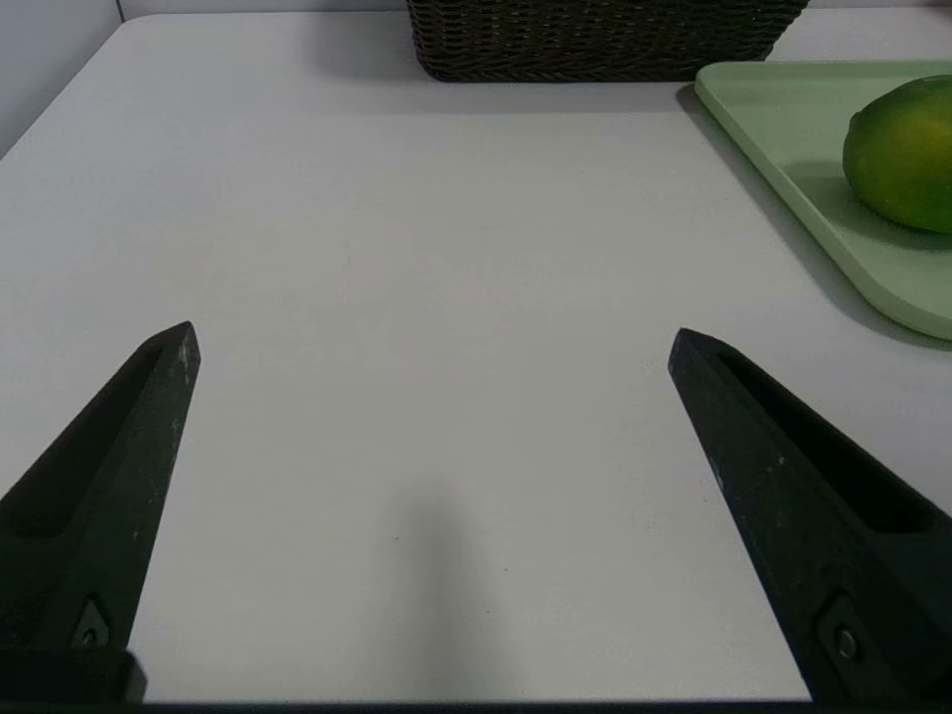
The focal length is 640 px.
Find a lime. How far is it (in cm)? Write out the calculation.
Pixel: (934, 153)
Opposite edges: (930, 76), (930, 231)
Span in pixels = 231 - 76 = 155 px
Real span: about 6.7 cm
Distance from the camera = focal length * real span / span in pixels = 640 * 6.7 / 155 = 27.7 cm
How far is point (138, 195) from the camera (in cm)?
33.9
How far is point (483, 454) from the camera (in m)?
0.214
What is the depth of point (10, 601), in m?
0.066
